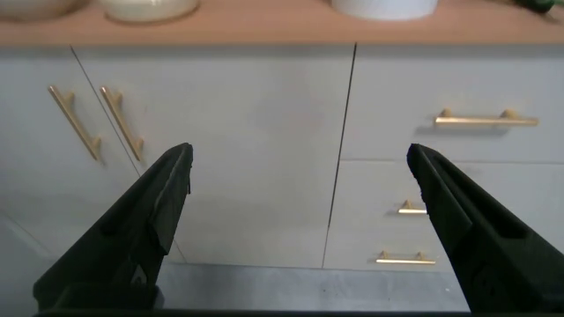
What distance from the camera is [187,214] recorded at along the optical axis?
0.672 metres
